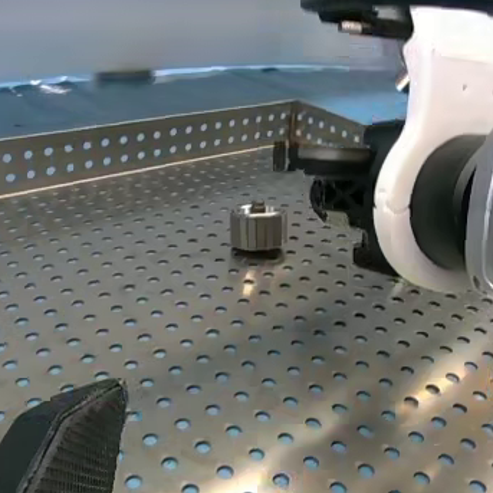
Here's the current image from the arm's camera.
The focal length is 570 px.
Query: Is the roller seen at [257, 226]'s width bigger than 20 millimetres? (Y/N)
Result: Y
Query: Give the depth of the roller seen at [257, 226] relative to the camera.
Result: Looks like 35 centimetres.
